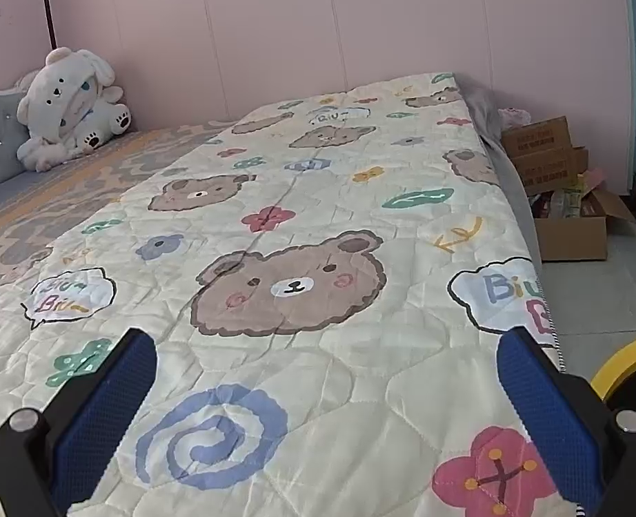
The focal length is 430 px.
Of the surface at [74, 156] and the surface at [573, 27], the one with the larger depth is the surface at [74, 156].
Of the surface at [521, 76] and the surface at [204, 337], the one with the larger depth is the surface at [521, 76].
Of the surface at [376, 275] and the surface at [243, 217], the one with the larger depth is the surface at [243, 217].
The estimated depth of the surface at [359, 186] from the camera is 713 mm.
distance from the surface at [74, 156] to the surface at [204, 337] is roughly 1896 mm
The distance of the surface at [376, 275] from the surface at [359, 186] is about 295 mm.
